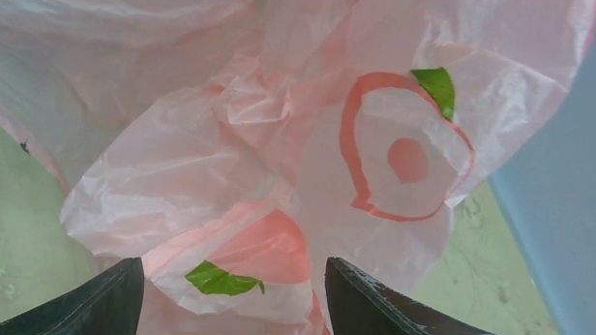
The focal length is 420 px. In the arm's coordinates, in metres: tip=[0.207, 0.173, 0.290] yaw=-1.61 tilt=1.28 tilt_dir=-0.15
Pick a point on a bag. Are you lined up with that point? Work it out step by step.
Bag: at (247, 278)
Where the gripper would land, going straight down: (221, 280)
Offset right in the picture ≈ 0.010 m
Offset up in the picture ≈ 0.001 m
Picture right, in the arm's axes = (cos(yaw), sin(yaw)) = (cos(-1.61), sin(-1.61)) = (-0.039, -0.999)
Picture up, in the arm's axes = (-sin(yaw), cos(yaw)) = (0.999, -0.039)
Move = offset right × picture right + offset up × picture up = 0.010 × (-0.039, -0.999) + 0.001 × (0.999, -0.039) = (0.001, -0.010) m
New position = tip + move = (0.207, 0.173) + (0.001, -0.010) = (0.208, 0.163) m
Distance to move = √(0.001² + (-0.010)²) = 0.010 m
Lined up (within 0.02 m)? 0.010 < 0.02, so yes
